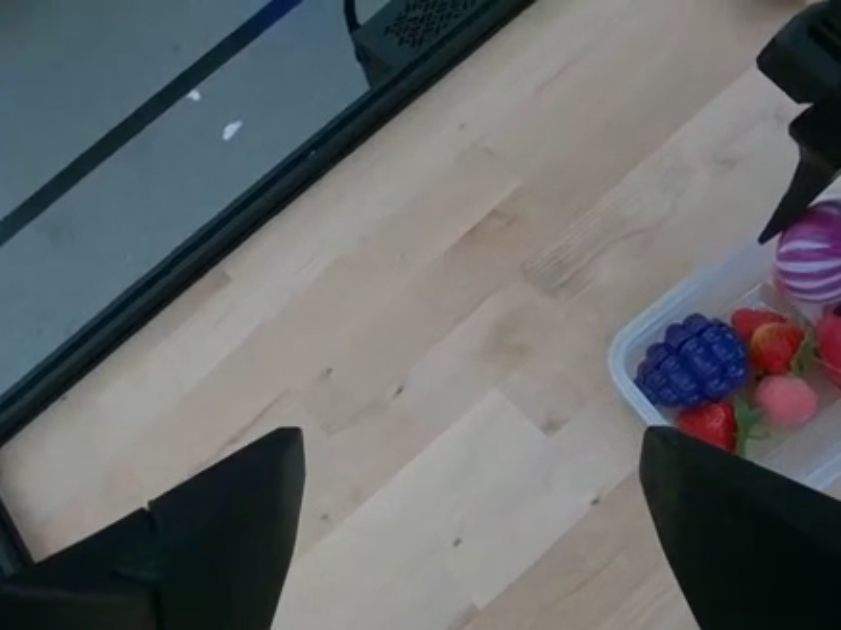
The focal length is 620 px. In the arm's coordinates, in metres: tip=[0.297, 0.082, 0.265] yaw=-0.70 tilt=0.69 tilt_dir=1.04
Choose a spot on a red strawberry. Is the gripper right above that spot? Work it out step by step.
Red strawberry: pixel (776, 339)
Spot straight below the gripper: (502, 534)
Offset right in the image ≈ 0.152 m
Offset up in the image ≈ 0.098 m
Image right, in the arm's axes = (cos(yaw), sin(yaw)) = (cos(-0.70), sin(-0.70)) = (0.765, -0.644)
Image up, in the arm's axes = (-sin(yaw), cos(yaw)) = (0.644, 0.765)
Move = offset right × image right + offset up × image up = 0.152 × (0.765, -0.644) + 0.098 × (0.644, 0.765) = (0.179, -0.023) m
Goal = tip + move = (0.297, 0.082) + (0.179, -0.023) = (0.476, 0.059) m
Distance to move = √(0.179² + (-0.023)²) = 0.180 m
Lined up (within 0.02 m)? 0.180 ≥ 0.02, so no
